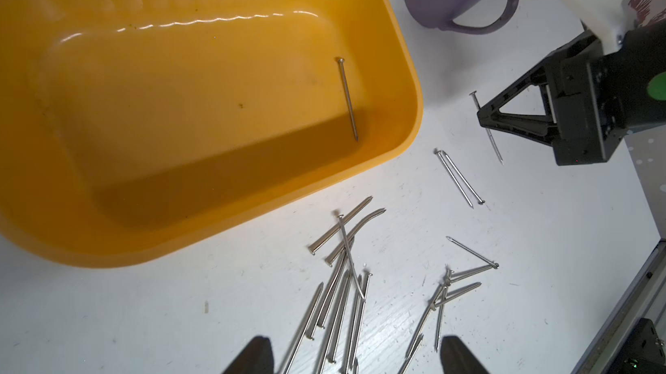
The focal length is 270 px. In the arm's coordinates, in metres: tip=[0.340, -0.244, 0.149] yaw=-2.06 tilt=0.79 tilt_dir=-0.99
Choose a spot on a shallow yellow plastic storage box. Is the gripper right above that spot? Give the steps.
Shallow yellow plastic storage box: pixel (162, 118)
Going straight down, the gripper lands at: (284, 294)
Offset right in the picture ≈ -0.093 m
Offset up in the picture ≈ 0.117 m
Picture right, in the arm's axes = (cos(yaw), sin(yaw)) = (cos(-2.06), sin(-2.06)) = (-0.470, -0.883)
Picture up, in the arm's axes = (-sin(yaw), cos(yaw)) = (0.883, -0.470)
Move = offset right * picture right + offset up * picture up = -0.093 * (-0.470, -0.883) + 0.117 * (0.883, -0.470) = (0.147, 0.027) m
Goal = tip + move = (0.340, -0.244) + (0.147, 0.027) = (0.487, -0.217) m
Distance to move = sqrt(0.147^2 + 0.027^2) = 0.149 m
Lined up (within 0.02 m)? 0.149 >= 0.02, so no
